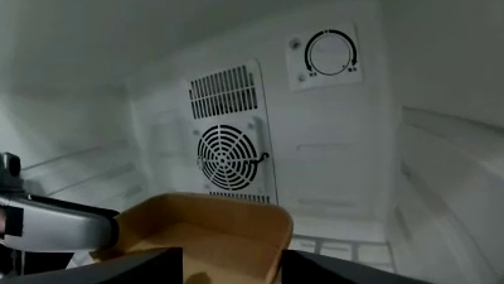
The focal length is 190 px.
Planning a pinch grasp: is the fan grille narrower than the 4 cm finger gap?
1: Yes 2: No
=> 2
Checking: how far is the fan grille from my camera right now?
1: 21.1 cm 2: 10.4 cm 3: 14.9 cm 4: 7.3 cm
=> 1
